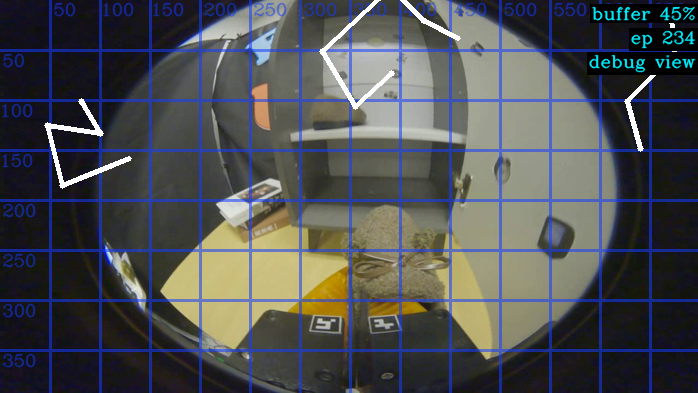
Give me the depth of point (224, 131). 661 millimeters
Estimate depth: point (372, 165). 579 millimeters
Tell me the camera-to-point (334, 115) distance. 299 millimeters
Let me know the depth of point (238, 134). 676 millimeters
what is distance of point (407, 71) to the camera 383 millimeters
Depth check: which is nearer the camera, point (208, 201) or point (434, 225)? point (434, 225)
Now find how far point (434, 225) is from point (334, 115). 339 millimeters
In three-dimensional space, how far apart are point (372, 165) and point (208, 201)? 826 millimeters
